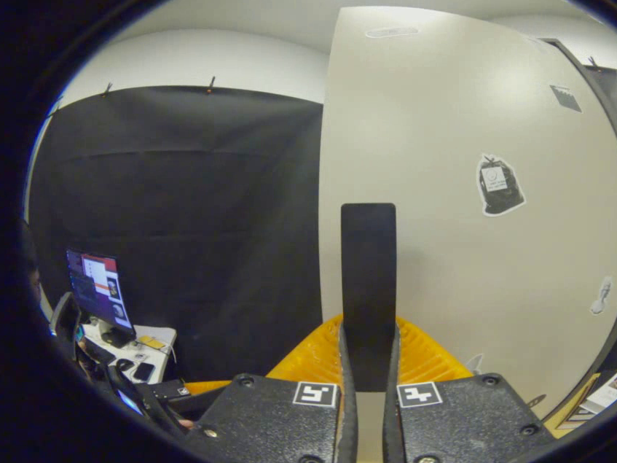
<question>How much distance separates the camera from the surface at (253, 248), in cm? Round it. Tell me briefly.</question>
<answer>The surface at (253, 248) appears at a camera distance of 59 centimeters.</answer>
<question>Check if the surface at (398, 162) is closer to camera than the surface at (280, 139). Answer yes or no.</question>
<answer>Yes</answer>
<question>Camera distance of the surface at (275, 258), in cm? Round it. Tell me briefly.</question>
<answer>From where the picture was taken, the surface at (275, 258) is about 60 centimeters away.</answer>
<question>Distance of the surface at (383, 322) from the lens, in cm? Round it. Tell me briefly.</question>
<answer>The surface at (383, 322) is at a depth of 12 centimeters.</answer>
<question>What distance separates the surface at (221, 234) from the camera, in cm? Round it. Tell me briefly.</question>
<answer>Measured from the camera, the surface at (221, 234) is 55 centimeters away.</answer>
